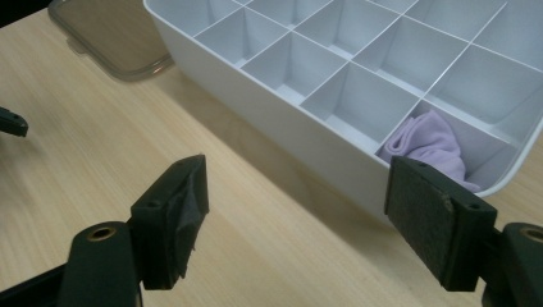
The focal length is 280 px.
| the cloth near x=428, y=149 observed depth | 189 mm. |
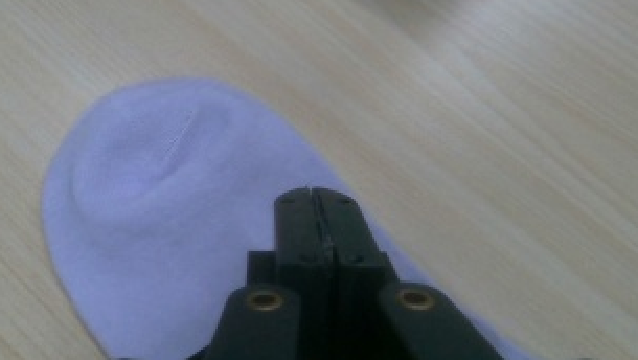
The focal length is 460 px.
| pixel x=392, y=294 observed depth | 68 mm. |
